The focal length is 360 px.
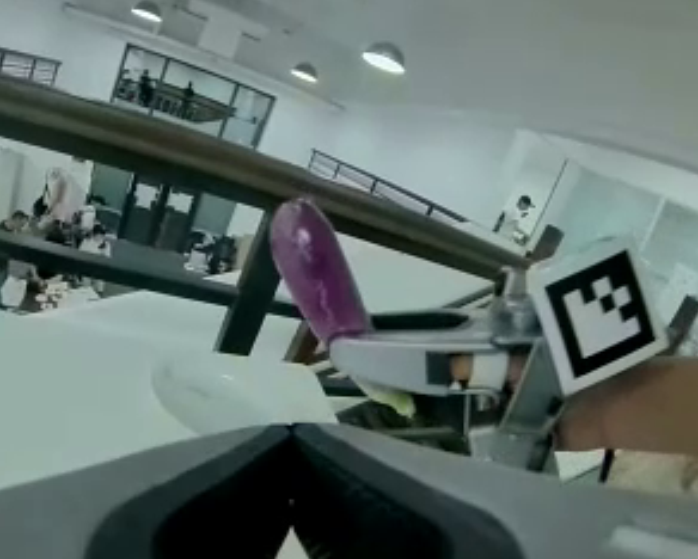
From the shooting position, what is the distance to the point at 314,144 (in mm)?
7160

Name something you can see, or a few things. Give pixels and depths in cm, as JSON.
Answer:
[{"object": "eggplant", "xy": [311, 273], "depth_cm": 24.1}, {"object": "plate", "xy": [225, 390], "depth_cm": 40.9}]

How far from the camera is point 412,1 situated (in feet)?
12.346

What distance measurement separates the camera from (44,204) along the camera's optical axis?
19.238ft

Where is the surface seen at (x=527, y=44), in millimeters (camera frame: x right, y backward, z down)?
(2168, -3608, -2688)

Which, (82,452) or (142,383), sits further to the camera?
(142,383)

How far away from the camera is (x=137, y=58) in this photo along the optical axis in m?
5.601

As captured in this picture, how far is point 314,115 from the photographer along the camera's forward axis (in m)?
7.024

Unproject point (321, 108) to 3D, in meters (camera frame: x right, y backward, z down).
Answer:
(-0.502, -6.987, -3.545)

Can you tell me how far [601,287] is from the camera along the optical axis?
7.24 inches

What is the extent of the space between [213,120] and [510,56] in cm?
565.7

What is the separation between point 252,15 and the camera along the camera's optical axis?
503.7 cm

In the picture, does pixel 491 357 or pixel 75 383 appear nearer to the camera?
pixel 491 357

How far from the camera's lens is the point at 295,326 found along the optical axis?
2580mm

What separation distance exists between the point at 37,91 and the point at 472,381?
56.1 cm

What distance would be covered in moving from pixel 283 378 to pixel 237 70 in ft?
25.635

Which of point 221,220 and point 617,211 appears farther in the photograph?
point 221,220

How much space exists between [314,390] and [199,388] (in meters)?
0.156
